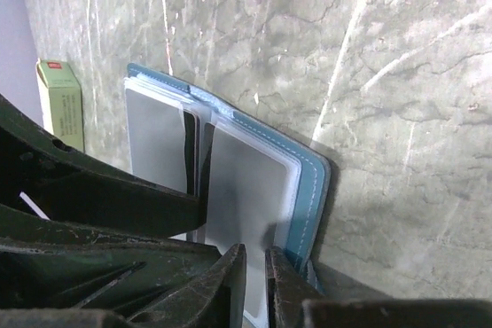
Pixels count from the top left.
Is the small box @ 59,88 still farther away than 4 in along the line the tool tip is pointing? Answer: Yes.
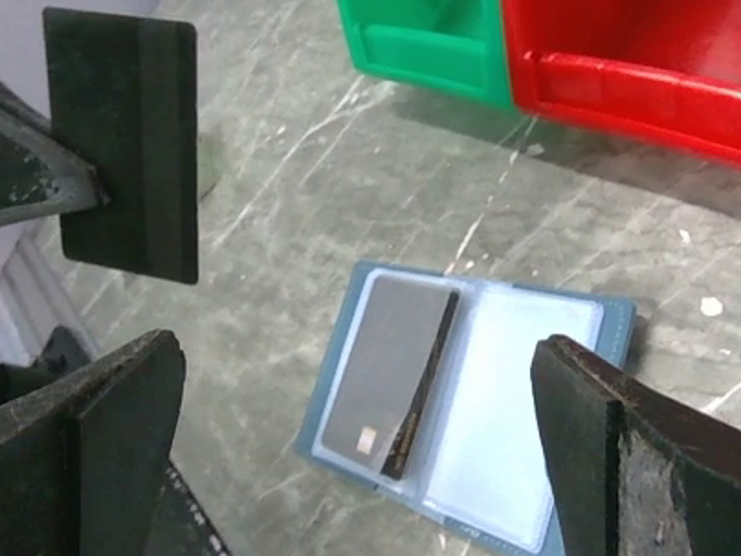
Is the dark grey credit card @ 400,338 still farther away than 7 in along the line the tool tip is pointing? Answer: No.
